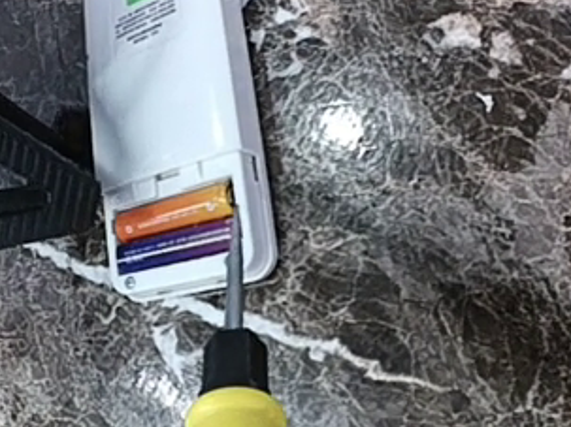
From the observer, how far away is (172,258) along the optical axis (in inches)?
7.29

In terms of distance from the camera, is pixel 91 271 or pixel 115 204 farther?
pixel 91 271

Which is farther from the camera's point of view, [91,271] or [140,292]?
[91,271]

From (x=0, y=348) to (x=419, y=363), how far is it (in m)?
0.16

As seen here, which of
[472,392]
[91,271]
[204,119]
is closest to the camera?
[472,392]

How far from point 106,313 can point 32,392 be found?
48mm

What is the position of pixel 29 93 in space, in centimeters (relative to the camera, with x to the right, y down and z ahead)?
(-10.4, -5.0, 24.7)

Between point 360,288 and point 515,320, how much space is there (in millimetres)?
44

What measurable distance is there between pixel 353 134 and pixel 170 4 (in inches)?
2.84

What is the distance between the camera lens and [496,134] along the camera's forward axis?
167 millimetres

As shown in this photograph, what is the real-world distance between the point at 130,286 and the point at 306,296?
5.3 centimetres

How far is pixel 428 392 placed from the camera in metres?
0.17

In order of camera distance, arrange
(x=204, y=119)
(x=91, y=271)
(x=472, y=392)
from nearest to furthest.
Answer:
(x=472, y=392) < (x=204, y=119) < (x=91, y=271)

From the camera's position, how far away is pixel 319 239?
0.18m

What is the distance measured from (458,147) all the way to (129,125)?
10.0 centimetres

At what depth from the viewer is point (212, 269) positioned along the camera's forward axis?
0.590 ft

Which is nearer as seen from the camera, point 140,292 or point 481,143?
point 481,143

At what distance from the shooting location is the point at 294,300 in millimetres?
185

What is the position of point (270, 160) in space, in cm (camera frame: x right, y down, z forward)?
(-0.5, -1.6, 19.4)

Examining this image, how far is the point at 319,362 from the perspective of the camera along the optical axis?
0.18 m

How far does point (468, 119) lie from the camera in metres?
0.17

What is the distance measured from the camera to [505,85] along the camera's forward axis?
0.17 metres

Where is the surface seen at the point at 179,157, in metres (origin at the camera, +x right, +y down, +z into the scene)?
(-0.031, -0.017, 0.188)
